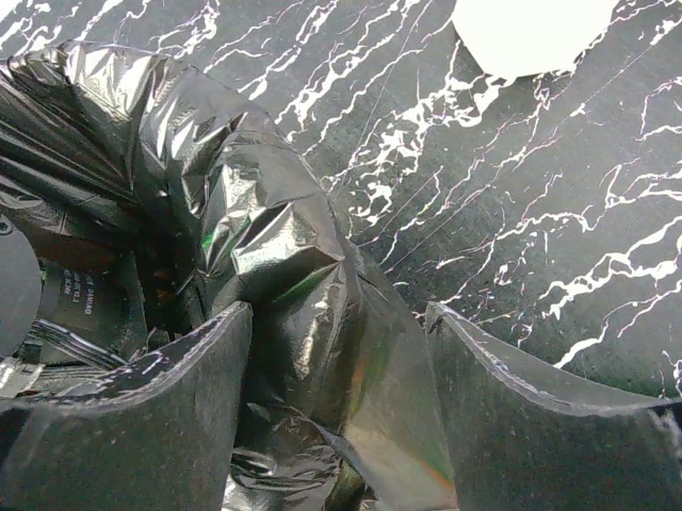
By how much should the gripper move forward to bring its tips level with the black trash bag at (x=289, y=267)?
0.7 centimetres

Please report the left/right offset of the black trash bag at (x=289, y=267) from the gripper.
1.7 centimetres left

